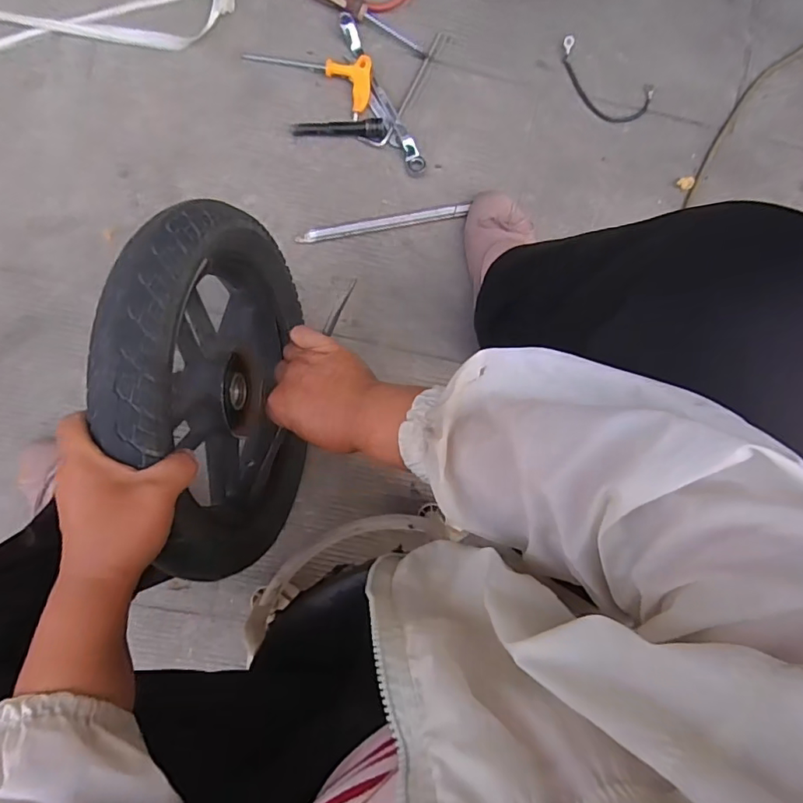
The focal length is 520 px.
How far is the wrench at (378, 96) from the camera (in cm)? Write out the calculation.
Opposite edges: (376, 18), (409, 174)
Actual size across the line of sight ≈ 21.5 cm
Size in the image = √((409 − 376)² + (174 − 18)²) = 159 px
Distance from the camera = focal length × actual size / size in the image = 520 × 21.5 / 159 = 70.3 cm
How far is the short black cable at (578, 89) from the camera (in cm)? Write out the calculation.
Opposite edges: (561, 45), (650, 104)
Actual size across the line of sight ≈ 14.9 cm
Size in the image = √((650 − 561)² + (104 − 45)²) = 107 px
Distance from the camera = focal length × actual size / size in the image = 520 × 14.9 / 107 = 72.4 cm
